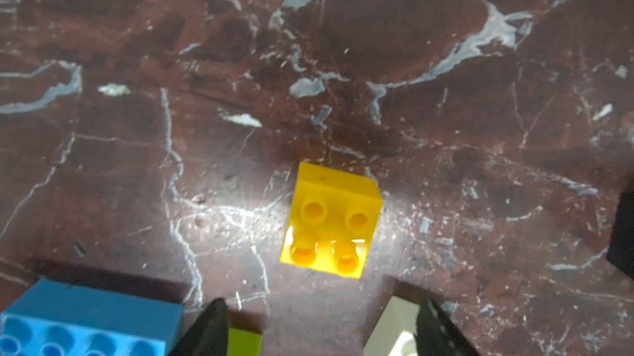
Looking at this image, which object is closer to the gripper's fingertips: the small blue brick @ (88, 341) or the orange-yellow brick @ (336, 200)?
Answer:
the orange-yellow brick
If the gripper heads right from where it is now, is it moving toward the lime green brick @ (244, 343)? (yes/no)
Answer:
no
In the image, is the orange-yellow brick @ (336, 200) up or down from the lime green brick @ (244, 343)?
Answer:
up
